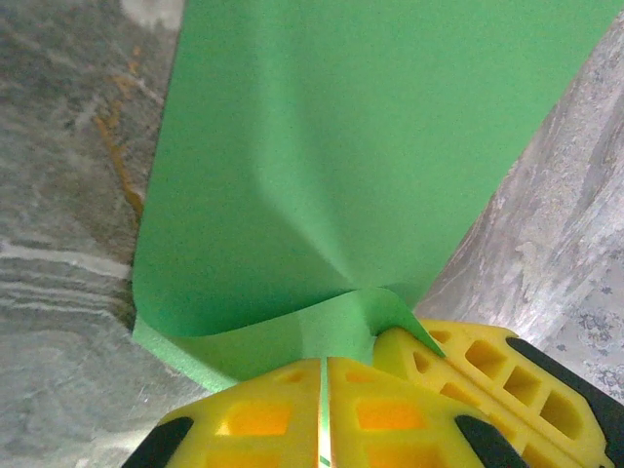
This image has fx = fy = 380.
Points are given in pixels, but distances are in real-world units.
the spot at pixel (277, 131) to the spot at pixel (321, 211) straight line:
22 mm
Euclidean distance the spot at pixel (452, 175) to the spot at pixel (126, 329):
88 mm
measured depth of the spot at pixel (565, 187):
185 mm
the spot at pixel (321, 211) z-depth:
79 mm
